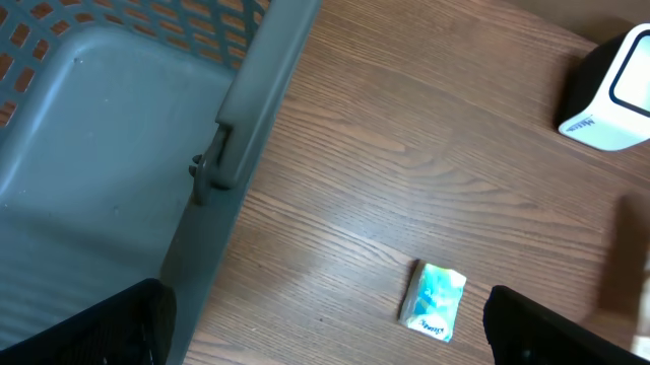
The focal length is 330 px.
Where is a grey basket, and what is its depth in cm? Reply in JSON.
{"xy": [127, 70], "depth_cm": 37.8}
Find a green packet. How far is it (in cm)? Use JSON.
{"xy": [434, 294], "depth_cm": 35.2}
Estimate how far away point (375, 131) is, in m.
0.404
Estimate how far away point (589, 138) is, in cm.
41.9
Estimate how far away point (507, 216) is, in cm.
40.9
